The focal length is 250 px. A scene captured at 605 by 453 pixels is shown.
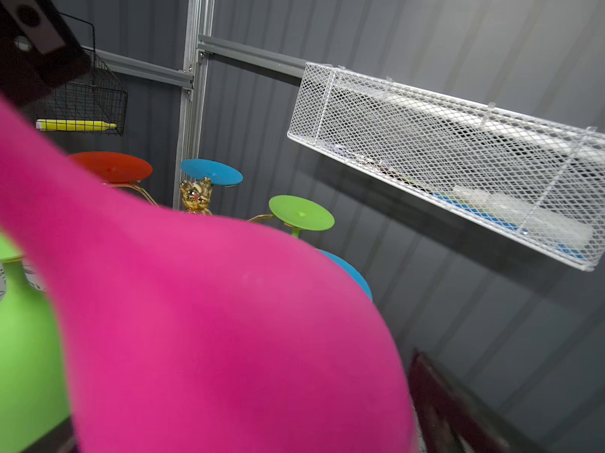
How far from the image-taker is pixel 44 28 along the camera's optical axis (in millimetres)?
82

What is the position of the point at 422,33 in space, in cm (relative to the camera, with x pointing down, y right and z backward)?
(-27.4, 18.0, -39.1)

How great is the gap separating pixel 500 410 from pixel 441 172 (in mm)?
388

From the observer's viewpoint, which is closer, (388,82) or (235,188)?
(388,82)

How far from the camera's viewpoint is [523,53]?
33.8 cm

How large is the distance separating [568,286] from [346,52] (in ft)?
1.548

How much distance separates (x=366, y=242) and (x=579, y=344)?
12.23 inches

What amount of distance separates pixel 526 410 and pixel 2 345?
0.637 metres

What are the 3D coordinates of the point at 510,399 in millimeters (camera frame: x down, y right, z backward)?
(259, 330, -432)

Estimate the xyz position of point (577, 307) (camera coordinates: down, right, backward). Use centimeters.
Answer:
(10.0, 36.5, -36.5)

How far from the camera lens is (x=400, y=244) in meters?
0.479

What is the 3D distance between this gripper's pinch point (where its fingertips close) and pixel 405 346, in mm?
498

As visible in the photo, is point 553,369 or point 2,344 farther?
point 553,369

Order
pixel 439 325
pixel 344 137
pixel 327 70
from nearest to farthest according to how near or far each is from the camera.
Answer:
1. pixel 327 70
2. pixel 344 137
3. pixel 439 325

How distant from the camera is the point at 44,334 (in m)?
0.171

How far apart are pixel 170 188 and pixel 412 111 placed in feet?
2.346

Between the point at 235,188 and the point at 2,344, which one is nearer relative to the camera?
the point at 2,344

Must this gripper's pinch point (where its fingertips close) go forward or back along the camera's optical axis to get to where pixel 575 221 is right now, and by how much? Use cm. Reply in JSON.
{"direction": "forward", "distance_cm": 17.2}

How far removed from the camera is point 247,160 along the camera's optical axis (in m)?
0.656

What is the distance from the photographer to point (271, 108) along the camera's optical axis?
0.580 metres

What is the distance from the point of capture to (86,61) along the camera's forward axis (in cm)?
9.5

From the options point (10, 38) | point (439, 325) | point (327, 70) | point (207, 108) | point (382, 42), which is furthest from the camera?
point (207, 108)

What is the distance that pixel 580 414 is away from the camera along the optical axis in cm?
38.8

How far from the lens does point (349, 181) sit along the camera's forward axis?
1.670 feet

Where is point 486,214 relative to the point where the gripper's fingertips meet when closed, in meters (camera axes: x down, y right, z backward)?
(-0.061, 0.212, -0.203)

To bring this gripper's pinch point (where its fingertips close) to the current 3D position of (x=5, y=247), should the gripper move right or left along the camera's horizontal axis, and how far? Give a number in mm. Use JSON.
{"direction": "left", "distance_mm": 157}

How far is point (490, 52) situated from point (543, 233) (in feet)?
0.791
